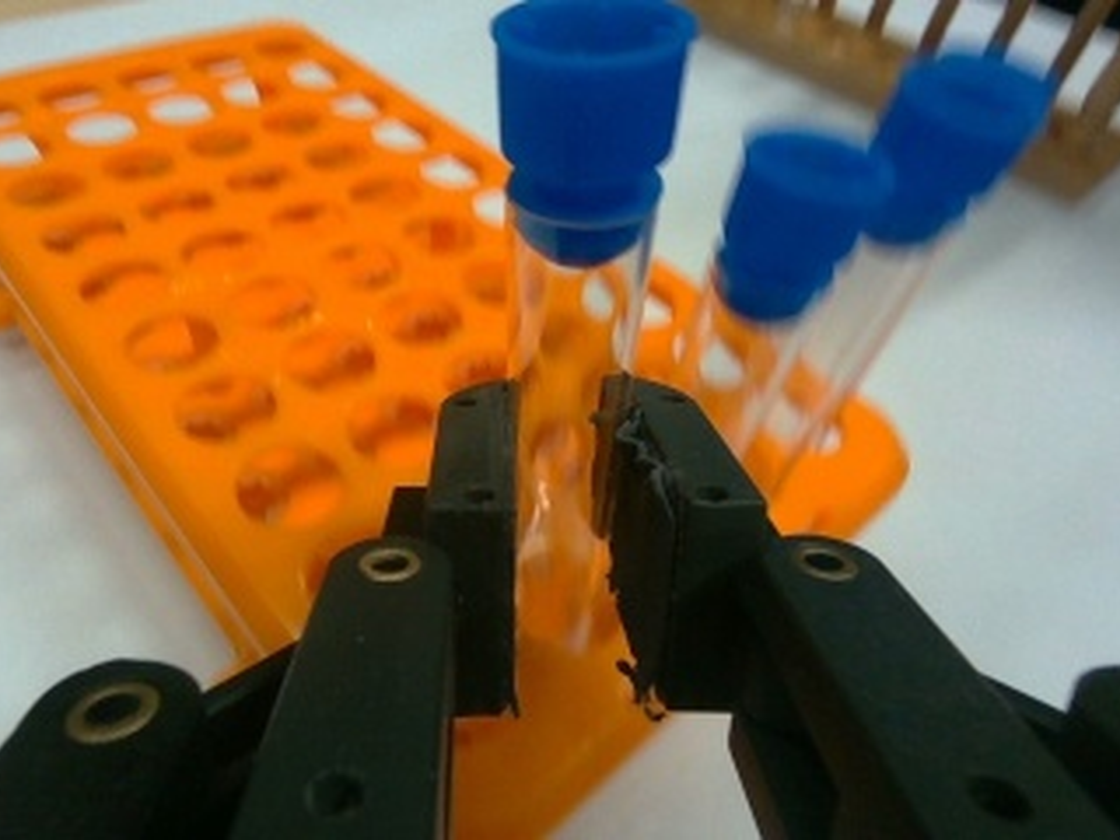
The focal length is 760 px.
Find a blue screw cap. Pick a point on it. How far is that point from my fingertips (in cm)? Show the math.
Where the fingertips would meet: pixel (554, 471), depth ≈ 11.4 cm
Blue screw cap: pixel (813, 190), depth ≈ 7.9 cm
Forward = object depth - fingertip depth = 7.9 - 11.4 = -3.5 cm
Right of the fingertips ≈ 2.4 cm
Down from the fingertips ≈ -3.1 cm
Total distance = sqrt(forward^2 + right^2 + down^2) = sqrt((-3.5)^2 + 2.4^2 + (-3.1)^2) = 5.3 cm
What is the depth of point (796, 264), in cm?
8.5
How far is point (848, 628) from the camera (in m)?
0.062
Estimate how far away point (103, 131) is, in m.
0.214
